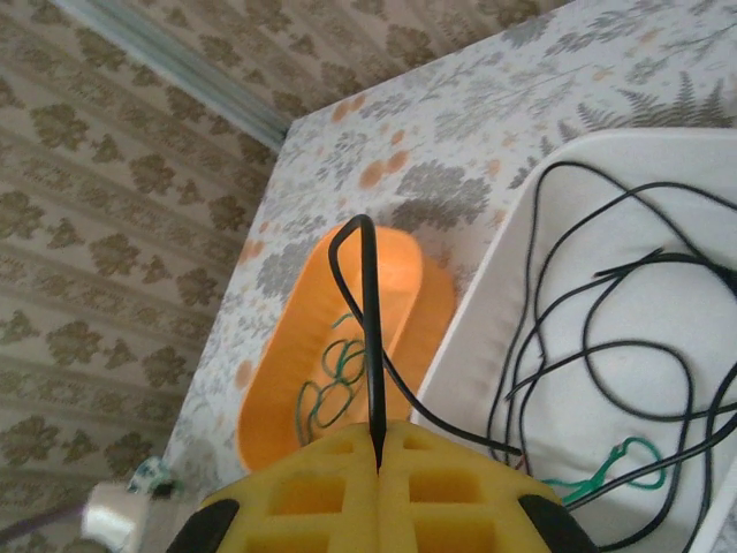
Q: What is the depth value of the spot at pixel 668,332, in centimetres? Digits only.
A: 26.3
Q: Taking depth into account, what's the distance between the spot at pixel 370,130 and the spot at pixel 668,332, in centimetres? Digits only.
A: 43.9
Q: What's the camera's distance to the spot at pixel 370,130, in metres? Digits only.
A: 0.595
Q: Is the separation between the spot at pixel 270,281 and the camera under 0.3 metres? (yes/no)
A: no
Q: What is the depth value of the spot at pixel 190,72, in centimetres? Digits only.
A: 73.1
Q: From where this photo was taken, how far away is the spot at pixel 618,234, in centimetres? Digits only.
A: 30.4
